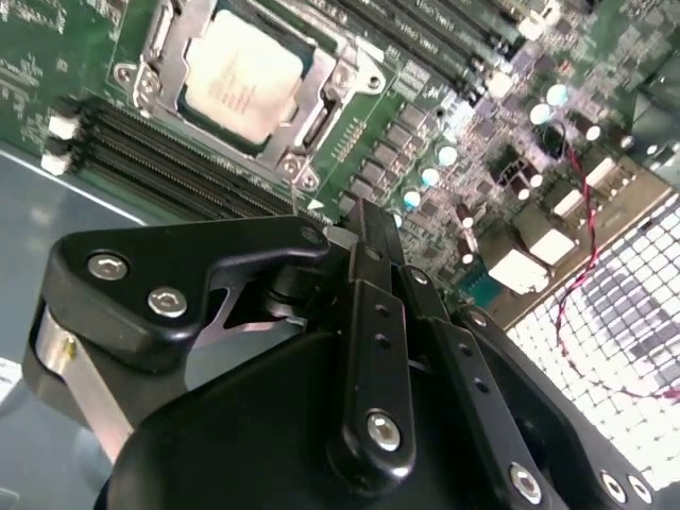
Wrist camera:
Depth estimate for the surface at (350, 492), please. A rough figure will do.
Close to 0.06 m.
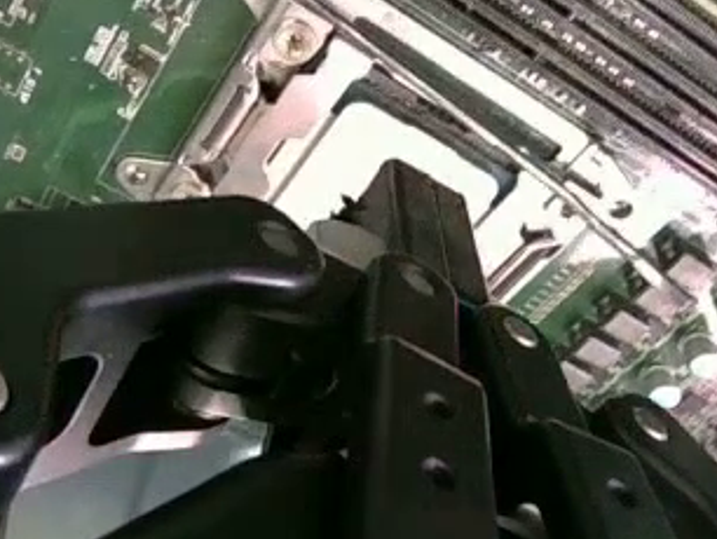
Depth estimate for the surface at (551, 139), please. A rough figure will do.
Close to 0.20 m.
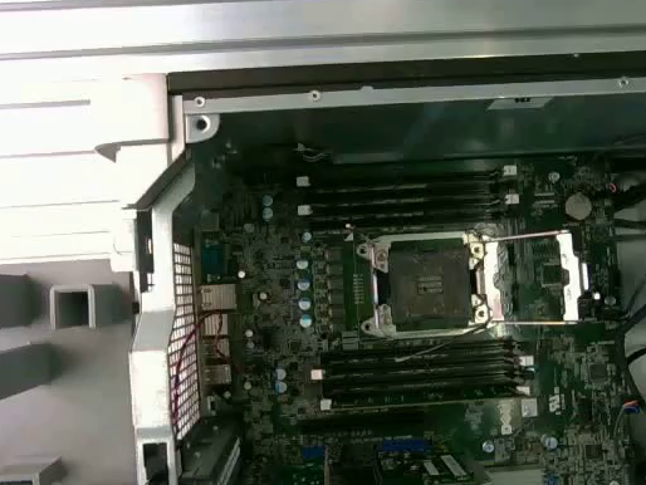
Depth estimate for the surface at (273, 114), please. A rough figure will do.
Close to 0.23 m.
